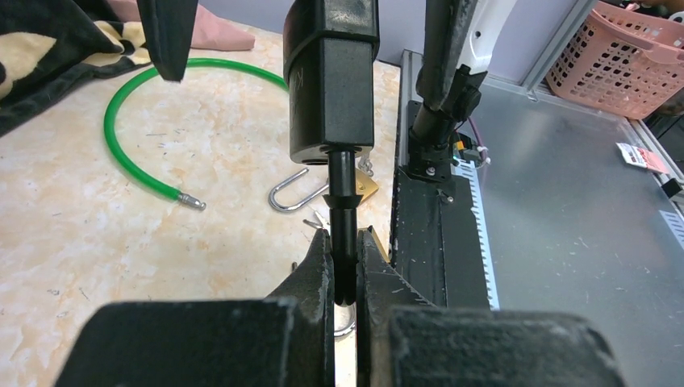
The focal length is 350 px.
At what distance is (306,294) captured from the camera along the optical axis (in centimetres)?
8.2

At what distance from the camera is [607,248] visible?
19.98 inches

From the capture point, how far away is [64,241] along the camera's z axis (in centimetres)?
34.5

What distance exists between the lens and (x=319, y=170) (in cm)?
48.7

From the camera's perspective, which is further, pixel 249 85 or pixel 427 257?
pixel 249 85

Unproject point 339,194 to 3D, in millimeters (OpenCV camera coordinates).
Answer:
(-3, 0, 106)

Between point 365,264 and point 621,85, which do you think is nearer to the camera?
point 365,264

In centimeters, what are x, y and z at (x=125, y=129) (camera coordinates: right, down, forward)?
(-29.5, -8.5, 45.8)

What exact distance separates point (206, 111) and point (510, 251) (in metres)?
0.475

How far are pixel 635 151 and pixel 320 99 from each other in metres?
0.842

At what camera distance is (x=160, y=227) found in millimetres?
378

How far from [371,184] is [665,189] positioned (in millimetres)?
582

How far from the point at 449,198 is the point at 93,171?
1.491 feet

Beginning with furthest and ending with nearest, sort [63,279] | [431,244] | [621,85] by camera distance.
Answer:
[621,85], [431,244], [63,279]

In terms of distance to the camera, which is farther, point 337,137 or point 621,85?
point 621,85

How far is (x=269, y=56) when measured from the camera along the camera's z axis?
655mm

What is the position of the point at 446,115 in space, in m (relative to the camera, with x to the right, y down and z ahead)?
(0.142, -0.112, 0.501)

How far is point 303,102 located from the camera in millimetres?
103

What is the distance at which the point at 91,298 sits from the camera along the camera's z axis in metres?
0.317

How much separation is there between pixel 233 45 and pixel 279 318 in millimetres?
695

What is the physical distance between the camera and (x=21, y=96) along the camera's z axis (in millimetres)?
426

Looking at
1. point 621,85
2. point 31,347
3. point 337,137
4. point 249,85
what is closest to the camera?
point 337,137

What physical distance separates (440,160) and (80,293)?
0.473 metres
